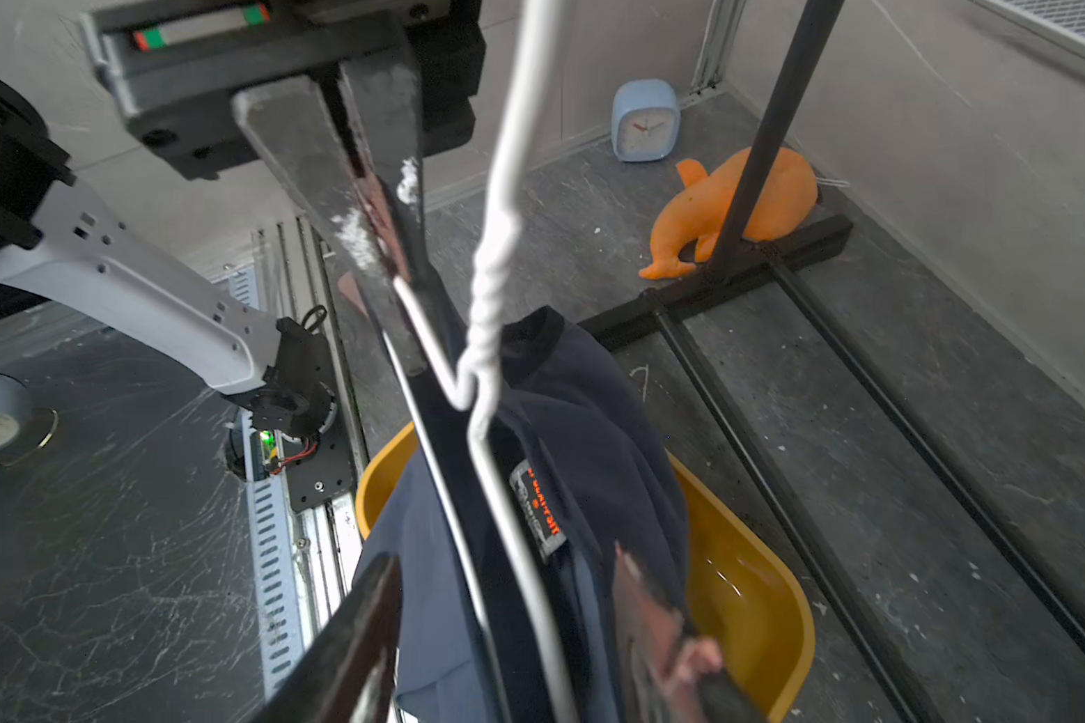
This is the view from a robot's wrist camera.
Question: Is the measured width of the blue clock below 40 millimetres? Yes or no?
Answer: no

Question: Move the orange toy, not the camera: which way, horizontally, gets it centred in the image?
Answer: left

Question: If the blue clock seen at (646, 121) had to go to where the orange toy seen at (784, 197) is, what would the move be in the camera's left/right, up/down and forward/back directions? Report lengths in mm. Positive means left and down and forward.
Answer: -134, 122, -103

